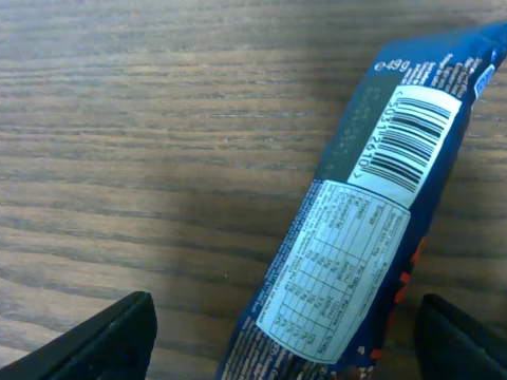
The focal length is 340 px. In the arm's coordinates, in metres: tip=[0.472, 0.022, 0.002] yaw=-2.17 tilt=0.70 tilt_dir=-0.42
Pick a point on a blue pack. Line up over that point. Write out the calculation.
Blue pack: pixel (308, 333)
Going straight down, the gripper lands at: (279, 312)
Error right in the image ≈ 0.010 m
Error up in the image ≈ -0.002 m
Image right, in the arm's axes = (cos(yaw), sin(yaw)) = (cos(-2.17), sin(-2.17)) = (-0.564, -0.826)
Image up, in the arm's axes = (-sin(yaw), cos(yaw)) = (0.826, -0.564)
Move = error right × image right + error up × image up = 0.010 × (-0.564, -0.826) + (-0.002) × (0.826, -0.564) = (-0.007, -0.007) m
New position = tip + move = (0.472, 0.022) + (-0.007, -0.007) = (0.465, 0.015) m
Length of the move = √((-0.007)² + (-0.007)²) = 0.010 m
Lined up already (within 0.02 m)? 0.010 < 0.02, so yes
